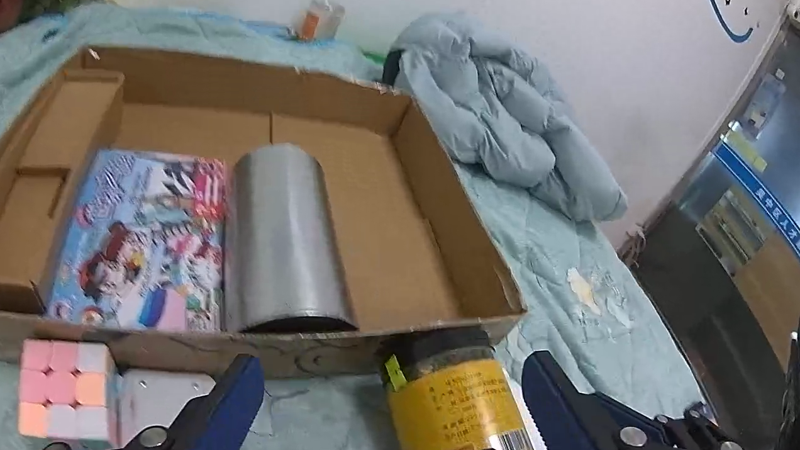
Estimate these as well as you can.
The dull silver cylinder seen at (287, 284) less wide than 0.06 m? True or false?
False.
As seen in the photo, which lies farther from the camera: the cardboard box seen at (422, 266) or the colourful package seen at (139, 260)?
The cardboard box.
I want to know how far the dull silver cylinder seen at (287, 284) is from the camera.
~24.1 cm.
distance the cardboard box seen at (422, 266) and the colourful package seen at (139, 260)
~29.6 cm.
